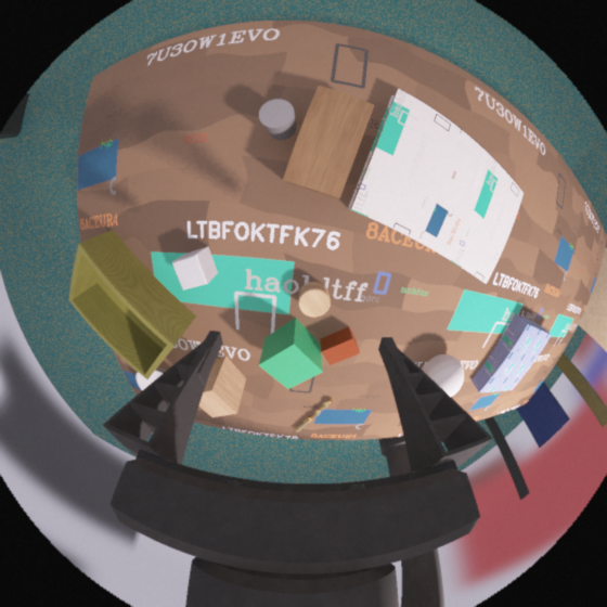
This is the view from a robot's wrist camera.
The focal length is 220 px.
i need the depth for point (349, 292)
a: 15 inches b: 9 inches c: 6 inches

b

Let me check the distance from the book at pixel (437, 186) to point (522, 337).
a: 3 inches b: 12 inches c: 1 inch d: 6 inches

b

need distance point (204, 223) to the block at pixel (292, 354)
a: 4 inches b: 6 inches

b

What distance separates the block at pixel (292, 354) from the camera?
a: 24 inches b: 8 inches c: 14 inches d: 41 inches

b

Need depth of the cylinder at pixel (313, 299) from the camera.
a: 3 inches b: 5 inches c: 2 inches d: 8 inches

d

